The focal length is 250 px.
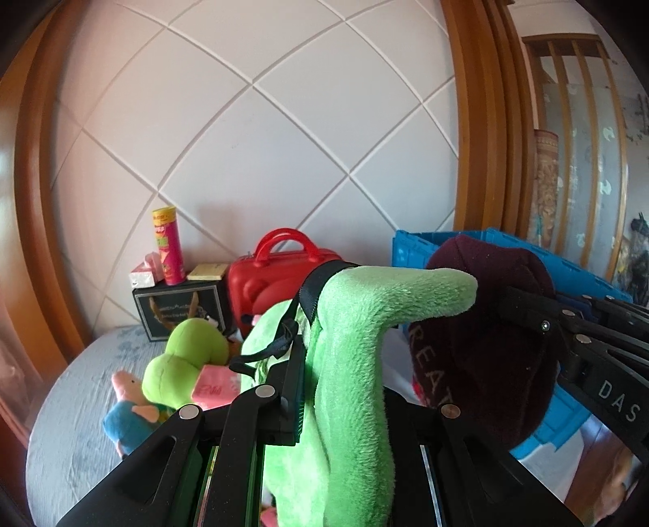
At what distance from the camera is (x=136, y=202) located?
23.07 inches

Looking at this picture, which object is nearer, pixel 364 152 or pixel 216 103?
pixel 216 103

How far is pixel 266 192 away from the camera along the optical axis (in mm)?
700

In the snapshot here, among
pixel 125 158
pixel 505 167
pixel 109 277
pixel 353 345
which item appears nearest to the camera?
pixel 353 345

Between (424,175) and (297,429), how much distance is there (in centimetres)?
94.7

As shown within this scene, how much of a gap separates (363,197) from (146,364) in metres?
0.84

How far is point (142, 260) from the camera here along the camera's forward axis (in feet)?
2.16

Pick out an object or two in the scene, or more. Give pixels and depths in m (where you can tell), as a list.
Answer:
- bed (73,389)
- green plush bag (357,365): 0.063 m

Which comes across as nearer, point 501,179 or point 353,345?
point 353,345

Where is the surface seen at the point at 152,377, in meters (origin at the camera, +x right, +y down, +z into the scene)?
(-0.300, 0.180, 0.348)

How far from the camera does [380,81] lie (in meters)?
0.63

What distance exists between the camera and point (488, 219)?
801mm

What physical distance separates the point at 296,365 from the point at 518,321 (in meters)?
0.11

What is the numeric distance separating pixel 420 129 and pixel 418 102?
0.11 meters

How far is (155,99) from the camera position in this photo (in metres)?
0.48

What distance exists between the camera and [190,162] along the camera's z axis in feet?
1.96

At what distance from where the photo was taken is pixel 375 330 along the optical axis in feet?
0.21

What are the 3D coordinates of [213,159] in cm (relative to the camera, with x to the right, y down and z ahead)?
(-30.5, -33.8, 61.6)
